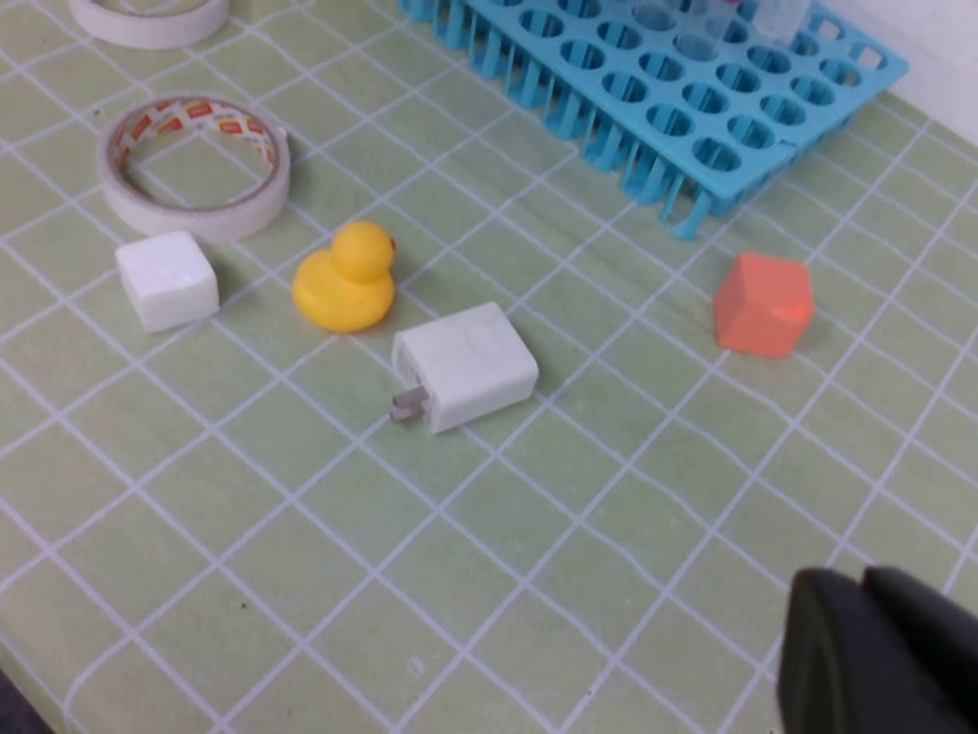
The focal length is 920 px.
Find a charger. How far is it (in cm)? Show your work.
Location: (466, 366)
Endpoints: (408, 386), (523, 342)
Span in the image = sqrt((523 - 408)^2 + (386 - 342)^2) = 123 px
Physical span: about 5.7 cm
Distance = focal length * physical span / span in the image = 920 * 5.7 / 123 = 42.6 cm
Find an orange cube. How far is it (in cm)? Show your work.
Location: (763, 303)
Endpoints: (754, 355), (772, 258)
Span in the image = sqrt((772 - 754)^2 + (355 - 258)^2) = 99 px
Physical span: about 5.1 cm
Distance = focal length * physical span / span in the image = 920 * 5.1 / 99 = 47.4 cm
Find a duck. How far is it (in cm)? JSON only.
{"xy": [347, 279], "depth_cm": 43.6}
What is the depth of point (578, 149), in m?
0.56
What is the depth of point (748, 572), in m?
0.42
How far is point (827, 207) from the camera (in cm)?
57.0
